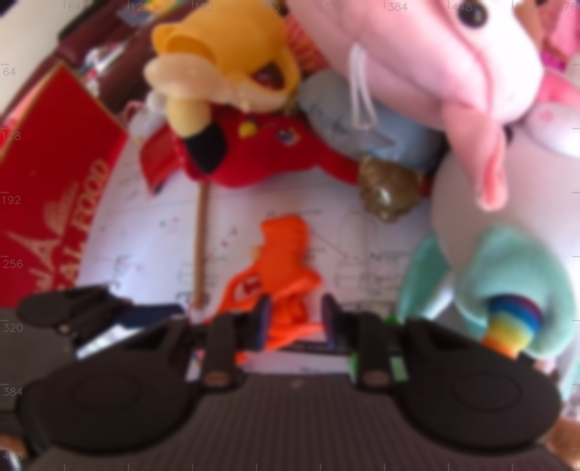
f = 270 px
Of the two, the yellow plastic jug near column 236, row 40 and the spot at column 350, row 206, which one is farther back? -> spot at column 350, row 206
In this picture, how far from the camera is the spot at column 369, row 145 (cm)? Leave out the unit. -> 13.6
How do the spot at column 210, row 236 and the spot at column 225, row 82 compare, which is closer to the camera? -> spot at column 225, row 82
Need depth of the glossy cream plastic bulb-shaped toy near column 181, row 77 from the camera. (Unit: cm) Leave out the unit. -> 12.9
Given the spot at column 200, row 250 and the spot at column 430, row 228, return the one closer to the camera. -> spot at column 430, row 228
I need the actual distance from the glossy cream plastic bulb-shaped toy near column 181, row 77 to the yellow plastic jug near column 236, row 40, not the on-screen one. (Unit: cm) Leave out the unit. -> 4.5
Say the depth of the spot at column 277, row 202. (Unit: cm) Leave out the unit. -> 23.5
